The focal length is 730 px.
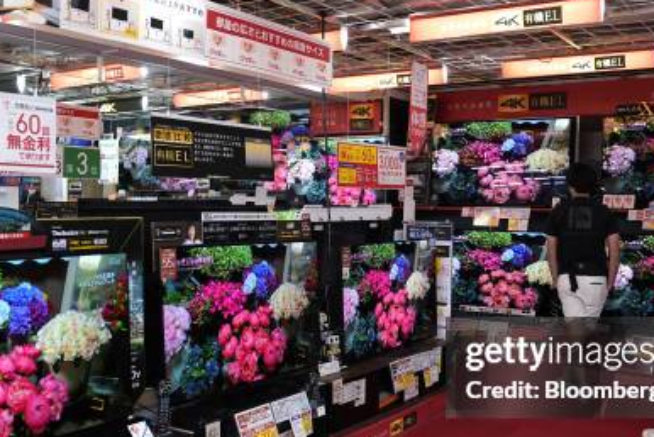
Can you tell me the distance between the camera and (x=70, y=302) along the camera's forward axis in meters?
2.79

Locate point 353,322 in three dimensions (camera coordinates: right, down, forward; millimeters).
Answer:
(164, 648, 4511)

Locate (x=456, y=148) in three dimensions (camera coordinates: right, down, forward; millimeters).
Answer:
(1411, -761, 7945)

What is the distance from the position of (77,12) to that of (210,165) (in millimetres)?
1384

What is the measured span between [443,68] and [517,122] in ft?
10.6

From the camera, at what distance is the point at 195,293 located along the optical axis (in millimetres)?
3327

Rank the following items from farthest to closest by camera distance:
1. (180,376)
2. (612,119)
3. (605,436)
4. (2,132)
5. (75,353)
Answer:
(612,119) > (605,436) > (2,132) > (180,376) > (75,353)

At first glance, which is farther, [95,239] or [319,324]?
[319,324]

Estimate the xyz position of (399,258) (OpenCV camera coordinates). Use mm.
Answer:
(485, 269, 4885)

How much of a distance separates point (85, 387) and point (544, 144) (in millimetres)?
5761

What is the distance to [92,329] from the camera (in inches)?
111

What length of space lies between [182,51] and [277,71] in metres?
0.89

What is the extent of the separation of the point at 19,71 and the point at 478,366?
353 inches

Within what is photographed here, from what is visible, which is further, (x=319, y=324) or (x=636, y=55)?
(x=636, y=55)

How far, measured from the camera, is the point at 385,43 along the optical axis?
37.0 feet

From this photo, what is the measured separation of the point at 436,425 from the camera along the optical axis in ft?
16.2

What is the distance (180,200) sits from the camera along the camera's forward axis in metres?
4.31

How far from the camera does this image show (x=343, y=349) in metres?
4.42

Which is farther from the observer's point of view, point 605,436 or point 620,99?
point 620,99

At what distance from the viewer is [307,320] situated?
397cm

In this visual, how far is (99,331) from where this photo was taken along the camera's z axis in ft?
9.36

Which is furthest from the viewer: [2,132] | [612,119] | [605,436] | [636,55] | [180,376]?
[636,55]

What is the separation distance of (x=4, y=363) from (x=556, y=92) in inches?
248
